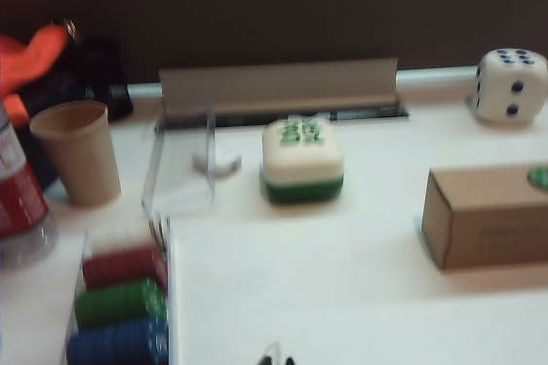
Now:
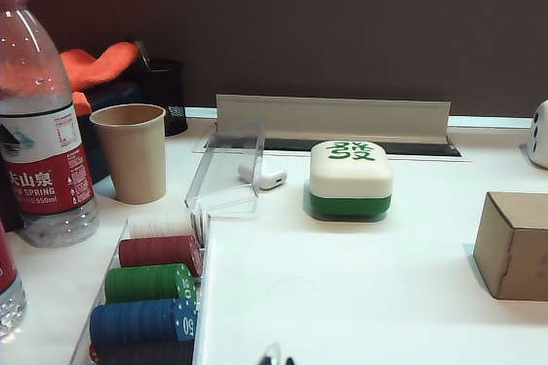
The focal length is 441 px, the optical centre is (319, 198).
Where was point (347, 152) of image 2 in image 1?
[298, 134]
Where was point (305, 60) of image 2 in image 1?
[246, 26]
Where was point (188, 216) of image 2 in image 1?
[146, 224]
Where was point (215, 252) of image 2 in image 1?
[178, 253]
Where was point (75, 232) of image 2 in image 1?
[36, 249]
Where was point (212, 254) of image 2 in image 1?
[175, 257]
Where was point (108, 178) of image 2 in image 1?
[58, 180]
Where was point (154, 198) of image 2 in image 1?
[110, 197]
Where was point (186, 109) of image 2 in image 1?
[129, 88]
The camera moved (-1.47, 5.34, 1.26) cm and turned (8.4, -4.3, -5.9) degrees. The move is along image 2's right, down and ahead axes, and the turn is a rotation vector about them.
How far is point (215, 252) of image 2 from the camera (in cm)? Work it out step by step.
Same point in image 1: (178, 253)
Lens distortion: small
Corrected for the turn = (178, 253) rotated by (-8.4, 4.3, 5.9) degrees = (202, 305)
Parallax in y = 305 - 252 = 53 px
Pixels from centre = 305 - 198 = 107 px
Depth = (focal length * move down - pixels from centre * move ahead) / parallax = (441 * 5.34 - 107 * 1.26) / 53 = (2354.94 - 134.82) / 53 = 2220.12 / 53 = 41.9 cm
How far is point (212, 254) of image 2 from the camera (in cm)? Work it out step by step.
Same point in image 1: (175, 257)
Lens distortion: small
Corrected for the turn = (175, 257) rotated by (-8.4, 4.3, 5.9) degrees = (199, 309)
Parallax in y = 309 - 254 = 55 px
Pixels from centre = 309 - 198 = 111 px
Depth = (focal length * move down - pixels from centre * move ahead) / parallax = (441 * 5.34 - 111 * 1.26) / 55 = (2354.94 - 139.86) / 55 = 2215.08 / 55 = 40.3 cm
